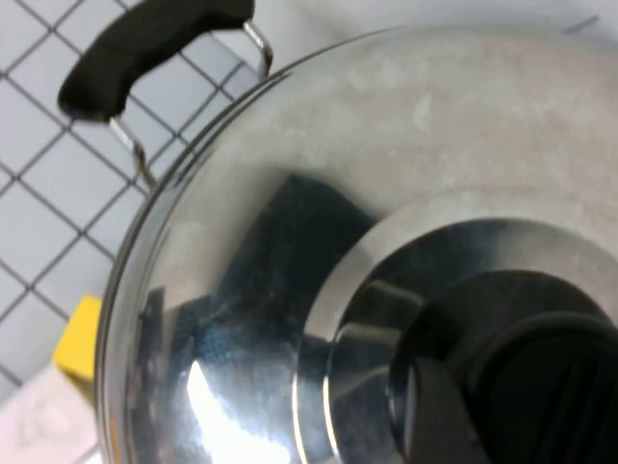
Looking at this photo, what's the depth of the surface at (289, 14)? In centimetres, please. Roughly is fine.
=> approx. 30 centimetres
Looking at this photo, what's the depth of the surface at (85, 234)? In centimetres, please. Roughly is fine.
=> approx. 33 centimetres
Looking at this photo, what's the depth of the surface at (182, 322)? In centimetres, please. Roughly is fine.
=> approx. 14 centimetres
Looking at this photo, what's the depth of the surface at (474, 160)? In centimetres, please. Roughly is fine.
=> approx. 15 centimetres
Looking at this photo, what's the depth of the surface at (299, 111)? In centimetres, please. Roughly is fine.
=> approx. 15 centimetres
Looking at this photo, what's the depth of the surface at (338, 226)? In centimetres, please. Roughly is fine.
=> approx. 15 centimetres
